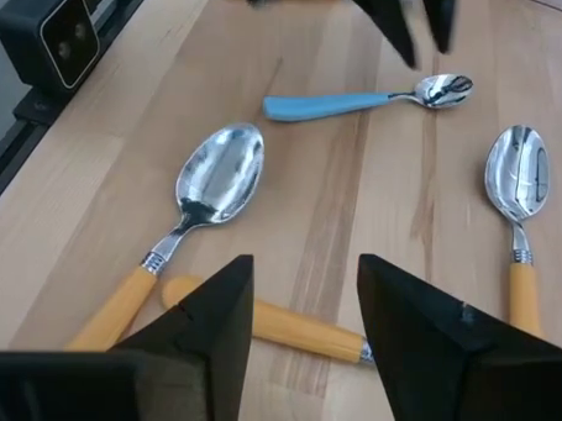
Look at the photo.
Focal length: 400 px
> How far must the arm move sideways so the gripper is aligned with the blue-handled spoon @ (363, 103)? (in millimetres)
My estimate is 52 mm right.
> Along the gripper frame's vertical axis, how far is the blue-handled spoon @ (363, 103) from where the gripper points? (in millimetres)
Go 22 mm up.
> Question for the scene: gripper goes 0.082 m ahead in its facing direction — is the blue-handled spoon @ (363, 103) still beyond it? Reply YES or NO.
YES.
